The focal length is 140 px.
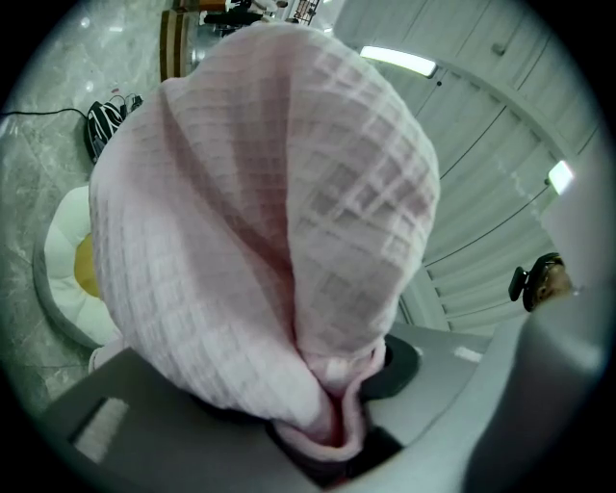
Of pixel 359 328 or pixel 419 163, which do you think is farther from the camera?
pixel 359 328

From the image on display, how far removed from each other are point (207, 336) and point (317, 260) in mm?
88

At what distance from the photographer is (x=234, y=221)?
112 mm

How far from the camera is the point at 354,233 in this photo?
3.15 inches

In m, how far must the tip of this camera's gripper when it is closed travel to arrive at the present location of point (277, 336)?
0.04

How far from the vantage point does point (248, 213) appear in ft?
0.37

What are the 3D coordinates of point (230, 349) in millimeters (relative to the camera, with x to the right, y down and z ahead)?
(-52, 70, 79)

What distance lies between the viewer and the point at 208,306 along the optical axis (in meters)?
0.08

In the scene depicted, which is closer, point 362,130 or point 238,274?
point 362,130

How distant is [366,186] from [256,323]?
11.6 cm

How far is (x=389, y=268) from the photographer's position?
3.02 inches

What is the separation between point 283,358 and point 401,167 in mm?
153

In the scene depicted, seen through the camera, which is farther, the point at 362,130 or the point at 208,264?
the point at 208,264

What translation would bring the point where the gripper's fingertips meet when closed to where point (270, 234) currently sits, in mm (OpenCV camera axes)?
(-38, -62, 8)

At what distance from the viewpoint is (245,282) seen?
104 millimetres

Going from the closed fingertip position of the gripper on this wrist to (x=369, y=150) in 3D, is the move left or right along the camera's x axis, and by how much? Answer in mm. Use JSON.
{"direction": "right", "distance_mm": 24}

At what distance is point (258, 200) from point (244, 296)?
0.247 ft

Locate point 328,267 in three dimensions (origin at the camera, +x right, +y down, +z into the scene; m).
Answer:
(0.013, 0.014, 0.087)

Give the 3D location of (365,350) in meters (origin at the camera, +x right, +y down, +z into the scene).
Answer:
(0.045, 0.083, 0.095)

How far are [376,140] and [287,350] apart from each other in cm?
15.3

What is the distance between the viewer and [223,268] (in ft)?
0.33

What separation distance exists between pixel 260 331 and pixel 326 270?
69 mm

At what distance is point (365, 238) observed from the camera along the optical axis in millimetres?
78

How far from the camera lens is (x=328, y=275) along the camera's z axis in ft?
0.29
